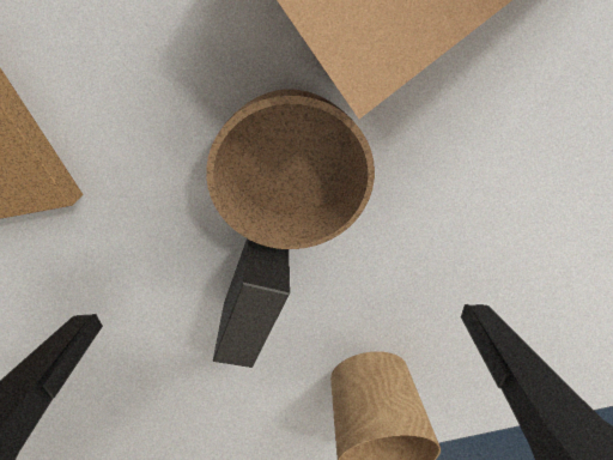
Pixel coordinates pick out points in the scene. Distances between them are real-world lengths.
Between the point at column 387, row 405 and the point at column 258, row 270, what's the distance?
6 in

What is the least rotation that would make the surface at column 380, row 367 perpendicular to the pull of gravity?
87°

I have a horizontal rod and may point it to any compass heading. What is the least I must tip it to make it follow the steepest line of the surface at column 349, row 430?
87°

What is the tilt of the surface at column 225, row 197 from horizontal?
85°

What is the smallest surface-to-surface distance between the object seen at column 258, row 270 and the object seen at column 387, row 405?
4 in

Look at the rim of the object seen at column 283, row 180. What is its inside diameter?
3 in

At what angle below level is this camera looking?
55°

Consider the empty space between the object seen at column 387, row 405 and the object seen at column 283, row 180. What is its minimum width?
6 in

